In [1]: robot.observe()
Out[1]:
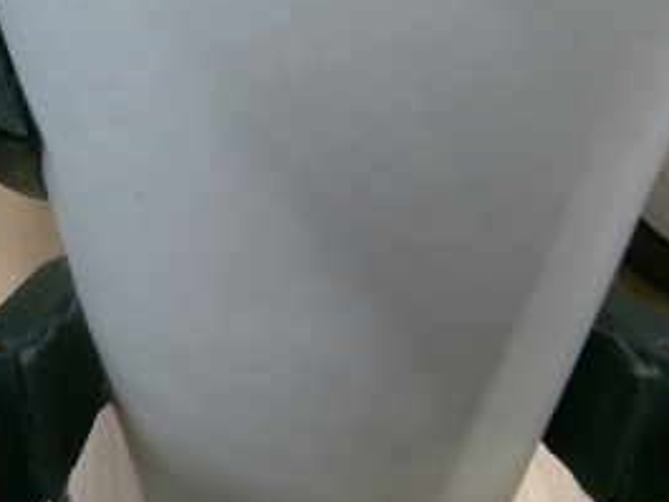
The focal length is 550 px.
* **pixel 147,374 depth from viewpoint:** 6.1 centimeters
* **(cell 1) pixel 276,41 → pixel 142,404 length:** 4.8 centimeters
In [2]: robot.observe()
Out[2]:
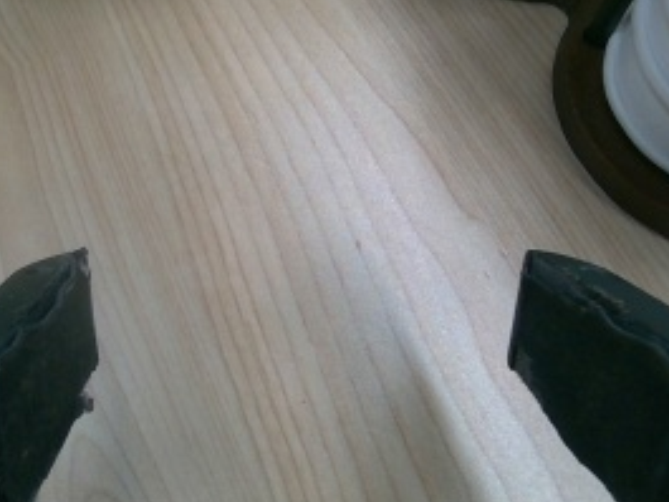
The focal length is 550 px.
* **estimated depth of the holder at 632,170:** 16.1 centimeters
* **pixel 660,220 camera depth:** 16.1 centimeters
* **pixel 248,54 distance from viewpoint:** 18.8 centimeters
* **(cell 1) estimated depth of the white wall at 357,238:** 4.7 centimeters
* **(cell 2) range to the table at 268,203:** 16.9 centimeters
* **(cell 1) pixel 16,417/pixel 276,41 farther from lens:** Pixel 16,417
